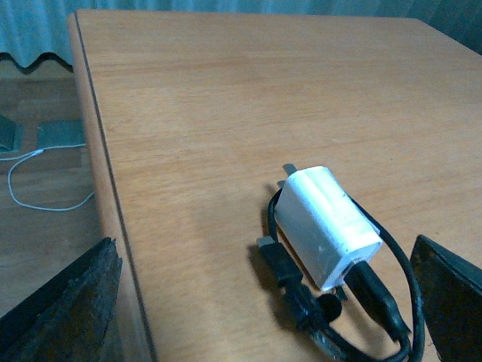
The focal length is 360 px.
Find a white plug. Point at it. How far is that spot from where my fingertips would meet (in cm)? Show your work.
Where the fingertips would meet: at (257, 257), depth ~ 10.2 cm
White plug: at (326, 229), depth ~ 15.7 cm
Ahead = object depth - fingertip depth = 15.7 - 10.2 = 5.5 cm
Right of the fingertips ~ 3.5 cm
Down from the fingertips ~ 0.0 cm
Straight-line distance = sqrt(ahead**2 + right**2 + down**2) = sqrt(5.5**2 + 3.5**2 + 0.0**2) = 6.5 cm
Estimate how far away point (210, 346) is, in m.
0.146
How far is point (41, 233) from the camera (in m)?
0.787
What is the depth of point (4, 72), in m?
1.227
